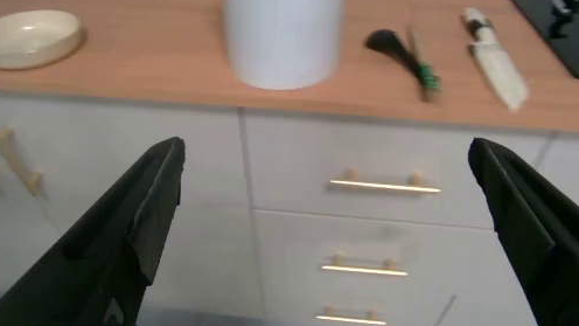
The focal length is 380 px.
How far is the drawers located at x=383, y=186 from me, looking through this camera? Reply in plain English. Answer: The camera sees the drawers located at x=383, y=186 at a depth of 51.4 cm.
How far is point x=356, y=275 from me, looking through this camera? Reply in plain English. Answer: The camera sees point x=356, y=275 at a depth of 70.8 cm.
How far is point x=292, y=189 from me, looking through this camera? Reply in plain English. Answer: The camera sees point x=292, y=189 at a depth of 55.9 cm.
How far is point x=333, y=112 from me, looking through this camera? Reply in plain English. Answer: The camera sees point x=333, y=112 at a depth of 43.6 cm.
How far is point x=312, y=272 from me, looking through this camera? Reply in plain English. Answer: The camera sees point x=312, y=272 at a depth of 72.6 cm.
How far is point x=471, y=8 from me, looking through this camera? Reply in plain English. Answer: The camera sees point x=471, y=8 at a depth of 56.4 cm.
